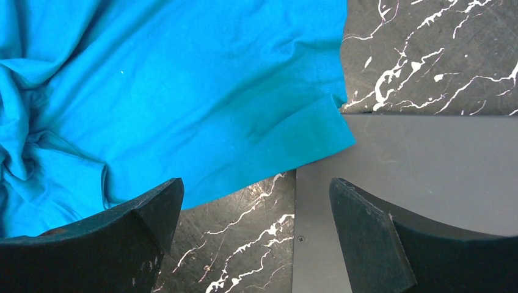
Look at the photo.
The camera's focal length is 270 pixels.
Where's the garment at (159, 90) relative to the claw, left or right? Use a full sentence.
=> Relative to my fingers, the garment is on my left.
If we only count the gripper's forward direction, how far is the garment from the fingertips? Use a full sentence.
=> The garment lies ahead of the gripper tips, along the gripper axis, by 12.4 cm.
